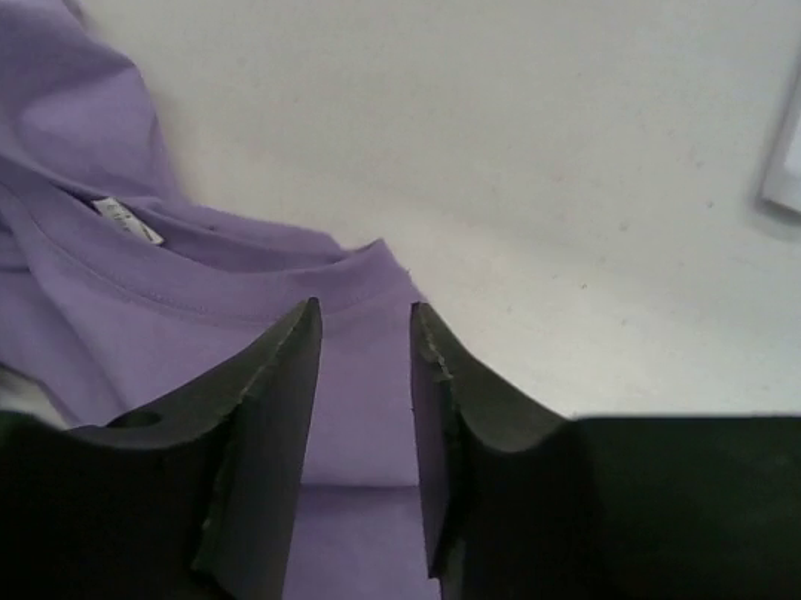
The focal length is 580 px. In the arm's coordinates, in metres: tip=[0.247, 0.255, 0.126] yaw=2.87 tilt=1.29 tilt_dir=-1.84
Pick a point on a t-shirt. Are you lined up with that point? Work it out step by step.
T-shirt: pixel (69, 269)
Spot straight below the gripper: (374, 386)
Offset right in the image ≈ -0.123 m
Offset up in the image ≈ 0.040 m
Image right, in the arm's axes = (cos(yaw), sin(yaw)) = (cos(2.87), sin(2.87)) = (-0.963, 0.268)
Image up, in the arm's axes = (-sin(yaw), cos(yaw)) = (-0.268, -0.963)
Move = offset right × image right + offset up × image up = -0.123 × (-0.963, 0.268) + 0.040 × (-0.268, -0.963) = (0.108, -0.071) m
New position = tip + move = (0.247, 0.255) + (0.108, -0.071) = (0.355, 0.184) m
Distance to move = √(0.108² + (-0.071)²) = 0.129 m
Lined up (within 0.02 m)? 0.129 ≥ 0.02, so no
